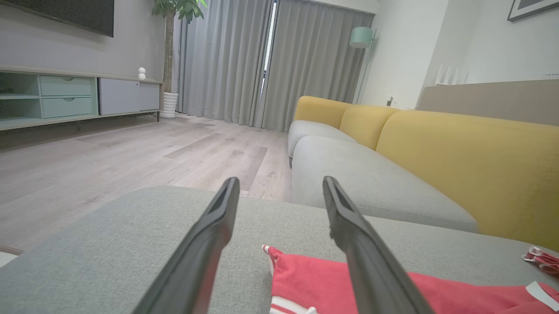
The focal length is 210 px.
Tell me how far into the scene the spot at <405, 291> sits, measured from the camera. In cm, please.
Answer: roughly 5.7 centimeters
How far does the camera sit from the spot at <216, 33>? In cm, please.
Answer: roughly 334.0 centimeters
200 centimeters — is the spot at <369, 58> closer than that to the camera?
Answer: no
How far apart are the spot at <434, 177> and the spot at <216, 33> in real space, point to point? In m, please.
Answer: roughly 3.639 meters
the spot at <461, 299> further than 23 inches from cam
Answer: no
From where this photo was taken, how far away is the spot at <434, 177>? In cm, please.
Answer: roughly 96.5 centimeters
